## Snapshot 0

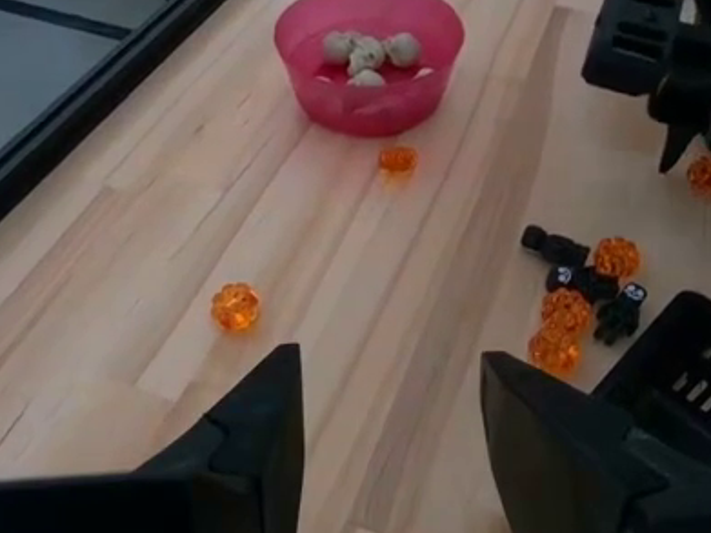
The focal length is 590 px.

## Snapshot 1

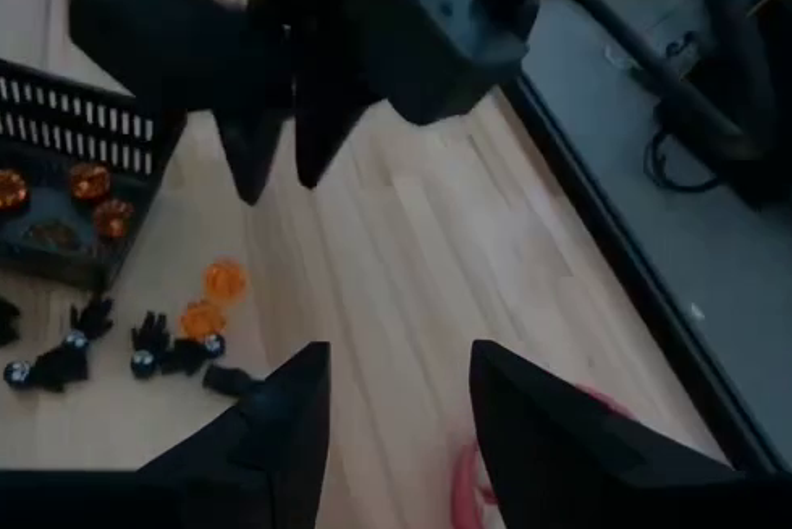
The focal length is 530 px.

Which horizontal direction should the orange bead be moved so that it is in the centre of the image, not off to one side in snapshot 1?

right

